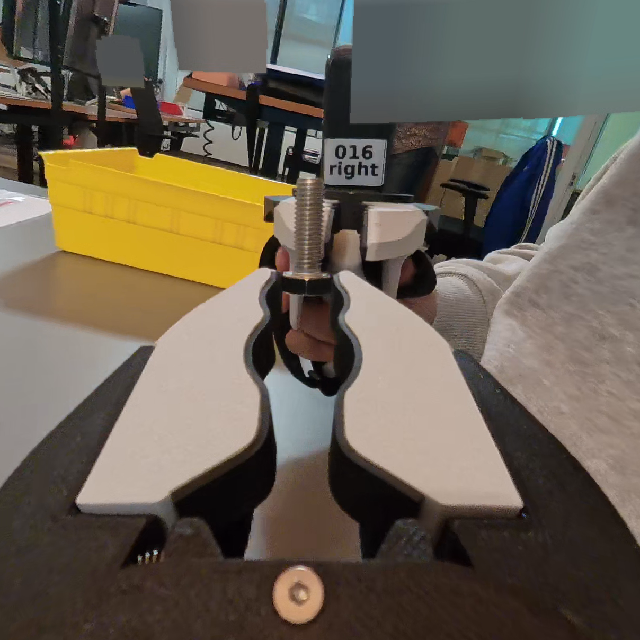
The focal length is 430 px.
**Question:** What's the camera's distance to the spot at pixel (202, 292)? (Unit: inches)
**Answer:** Roughly 17.8 inches.

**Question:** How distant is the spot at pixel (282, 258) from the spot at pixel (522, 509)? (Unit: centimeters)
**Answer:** Just about 17.8 centimeters.

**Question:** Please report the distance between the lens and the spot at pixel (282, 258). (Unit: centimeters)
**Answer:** Its depth is about 22.5 centimeters.

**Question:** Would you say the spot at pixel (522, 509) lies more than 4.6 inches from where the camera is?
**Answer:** No.

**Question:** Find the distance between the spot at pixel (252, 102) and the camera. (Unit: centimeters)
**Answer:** Its depth is about 155.3 centimeters.

